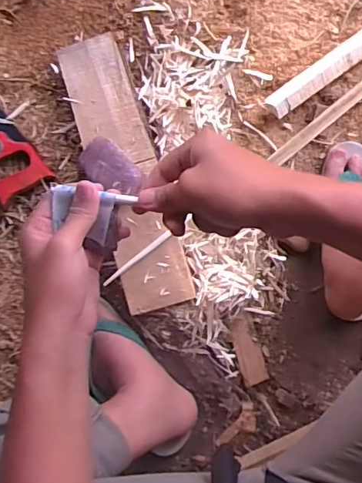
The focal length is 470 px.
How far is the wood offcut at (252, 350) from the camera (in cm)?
70.3
